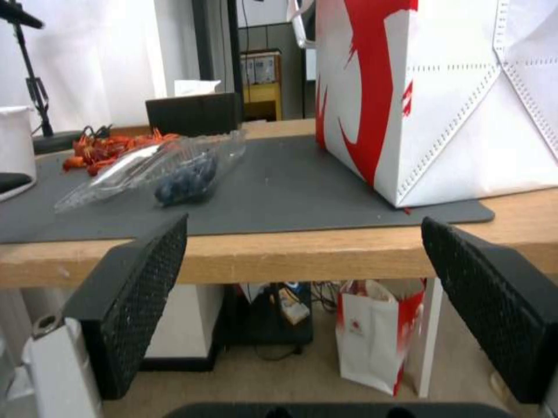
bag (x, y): (x=442, y=99)
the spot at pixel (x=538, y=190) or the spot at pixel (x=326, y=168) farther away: The spot at pixel (x=326, y=168)
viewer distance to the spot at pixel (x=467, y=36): 240 millimetres
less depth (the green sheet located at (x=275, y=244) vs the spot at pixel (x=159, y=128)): Green sheet not visible
